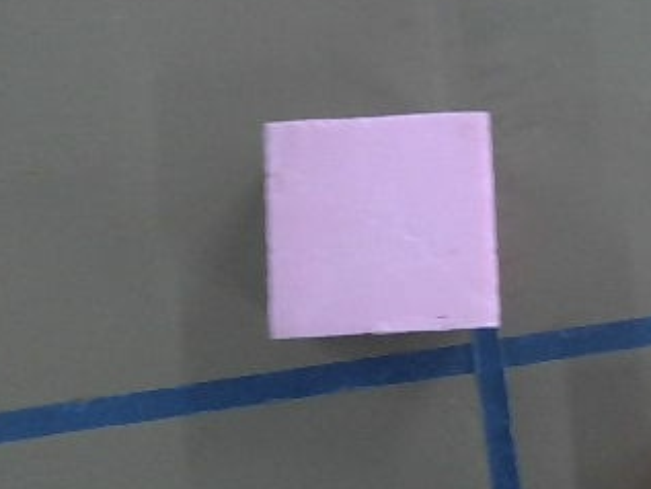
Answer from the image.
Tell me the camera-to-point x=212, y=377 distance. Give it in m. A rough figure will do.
0.32 m.
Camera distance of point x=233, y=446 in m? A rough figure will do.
0.32 m.
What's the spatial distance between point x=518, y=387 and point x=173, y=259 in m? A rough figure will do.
0.12 m.
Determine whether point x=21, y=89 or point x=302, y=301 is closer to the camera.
Point x=302, y=301.
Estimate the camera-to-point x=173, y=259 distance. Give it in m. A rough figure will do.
0.32 m.
